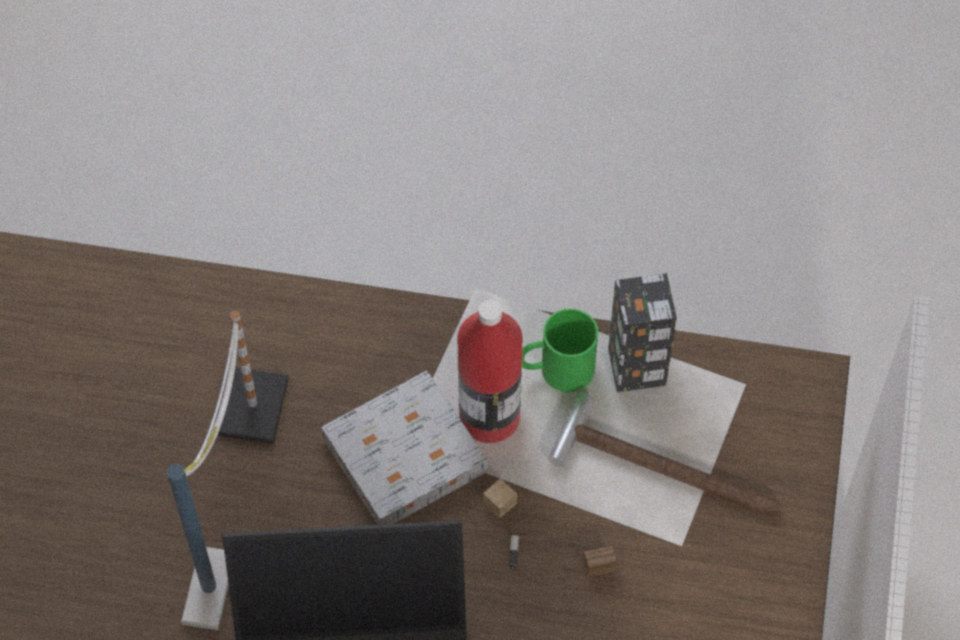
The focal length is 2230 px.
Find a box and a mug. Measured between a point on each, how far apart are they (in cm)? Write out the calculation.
Box: at (404, 449), depth ≈ 311.1 cm
Mug: at (566, 350), depth ≈ 322.5 cm
Gap in the image plane ≈ 26.8 cm
Depth gap = 322.5 - 311.1 = 11.4 cm
Distance = √(gap in the image plane² + depth gap²) = √(26.8² + 11.4²) = 29.1 cm
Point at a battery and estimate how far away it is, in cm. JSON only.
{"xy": [514, 551], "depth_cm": 306.8}
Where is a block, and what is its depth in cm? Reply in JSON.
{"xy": [599, 561], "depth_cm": 303.4}
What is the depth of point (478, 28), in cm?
425.8
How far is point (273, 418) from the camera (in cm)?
316.2
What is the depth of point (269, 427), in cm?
315.5
